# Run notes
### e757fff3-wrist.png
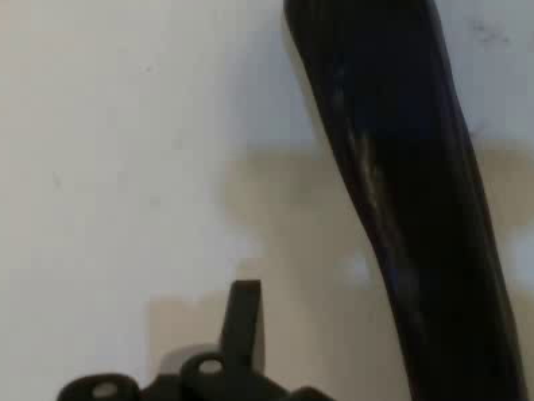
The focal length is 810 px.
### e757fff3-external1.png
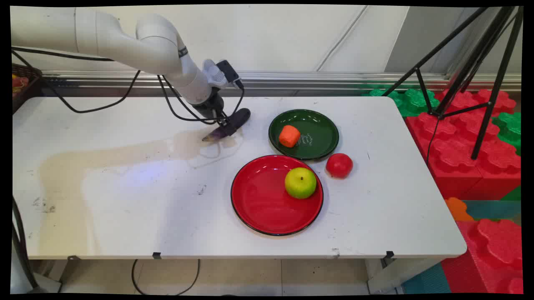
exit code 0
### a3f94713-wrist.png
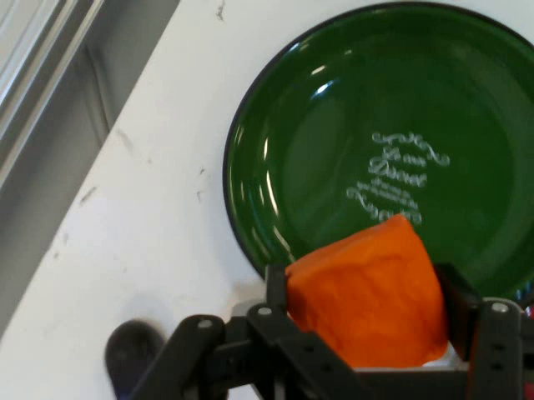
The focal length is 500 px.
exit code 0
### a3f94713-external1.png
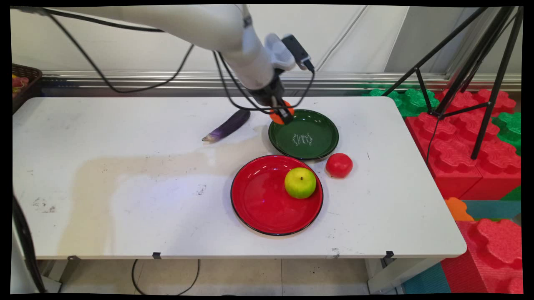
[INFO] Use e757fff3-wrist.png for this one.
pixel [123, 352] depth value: 27.2 cm
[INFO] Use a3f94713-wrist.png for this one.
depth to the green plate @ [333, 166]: 36.0 cm
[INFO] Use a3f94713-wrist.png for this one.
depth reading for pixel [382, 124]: 35.6 cm
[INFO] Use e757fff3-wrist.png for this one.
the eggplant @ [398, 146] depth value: 21.1 cm
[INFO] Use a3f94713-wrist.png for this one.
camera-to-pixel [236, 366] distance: 12.9 cm
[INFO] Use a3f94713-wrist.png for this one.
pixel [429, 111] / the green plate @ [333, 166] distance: 7.5 cm
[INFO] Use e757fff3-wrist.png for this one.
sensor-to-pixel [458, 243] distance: 20.8 cm
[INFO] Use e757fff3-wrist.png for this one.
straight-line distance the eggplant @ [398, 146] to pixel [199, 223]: 8.2 cm
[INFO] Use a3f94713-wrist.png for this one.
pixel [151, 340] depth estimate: 34.8 cm
